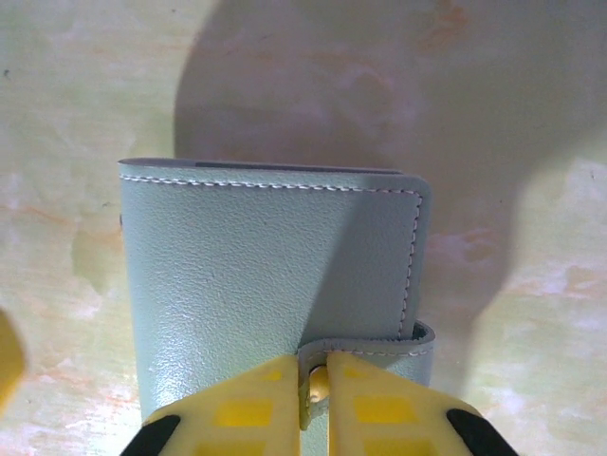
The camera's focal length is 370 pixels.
Q: How far away does the surface at x=323, y=119 sit from the point where this was shot?
A: 9.7 cm
Q: From the camera, how far is the surface at x=255, y=123?
A: 9.9 cm
Q: What's the depth of the thin strap at pixel x=379, y=344 in this frame?
A: 9.0 cm
Q: What depth does the camera see the surface at x=540, y=223 at?
A: 9.9 cm
